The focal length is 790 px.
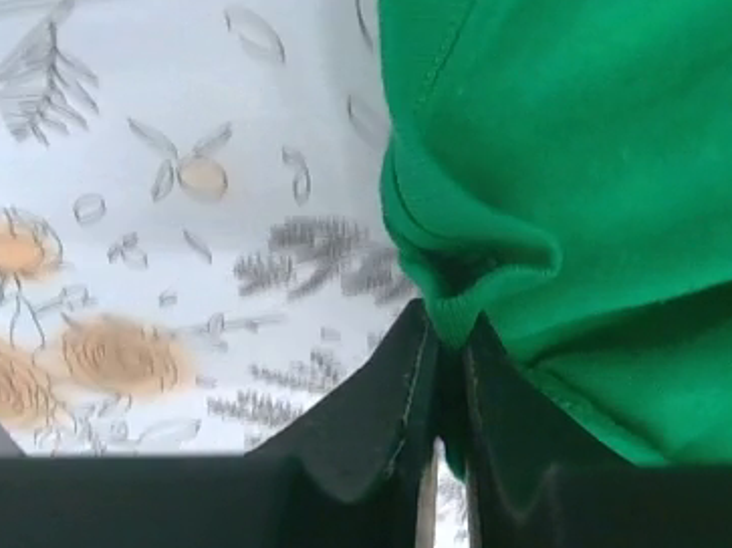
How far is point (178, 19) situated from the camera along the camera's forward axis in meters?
0.129

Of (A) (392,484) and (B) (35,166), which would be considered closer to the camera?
(A) (392,484)

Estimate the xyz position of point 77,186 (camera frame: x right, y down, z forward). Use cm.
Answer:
(-5.5, -1.7, 15.8)

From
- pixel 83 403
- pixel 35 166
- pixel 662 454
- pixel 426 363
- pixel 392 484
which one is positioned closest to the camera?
pixel 392 484

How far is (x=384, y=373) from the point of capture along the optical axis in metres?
0.106

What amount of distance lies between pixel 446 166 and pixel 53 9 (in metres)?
0.069

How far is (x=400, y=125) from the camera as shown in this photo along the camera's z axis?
0.134 metres

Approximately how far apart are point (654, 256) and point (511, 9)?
5.5 cm

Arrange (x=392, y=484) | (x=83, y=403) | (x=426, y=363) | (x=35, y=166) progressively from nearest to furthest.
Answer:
(x=392, y=484) < (x=426, y=363) < (x=35, y=166) < (x=83, y=403)

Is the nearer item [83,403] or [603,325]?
[603,325]

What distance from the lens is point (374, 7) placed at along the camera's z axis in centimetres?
12.3

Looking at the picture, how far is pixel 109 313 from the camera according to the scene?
0.605 feet

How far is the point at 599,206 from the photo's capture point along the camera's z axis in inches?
5.46

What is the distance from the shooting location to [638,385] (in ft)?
0.522

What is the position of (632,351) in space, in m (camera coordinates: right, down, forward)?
(0.054, 0.016, 0.157)

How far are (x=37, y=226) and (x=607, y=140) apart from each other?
0.114 m

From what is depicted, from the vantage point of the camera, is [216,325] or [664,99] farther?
[216,325]

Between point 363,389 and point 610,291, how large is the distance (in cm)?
6.6

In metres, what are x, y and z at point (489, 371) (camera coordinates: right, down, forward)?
(0.017, 0.013, 0.105)

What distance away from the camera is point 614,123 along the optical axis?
13.0 centimetres

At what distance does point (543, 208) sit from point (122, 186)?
0.080 m

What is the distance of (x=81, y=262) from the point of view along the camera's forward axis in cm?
17.3
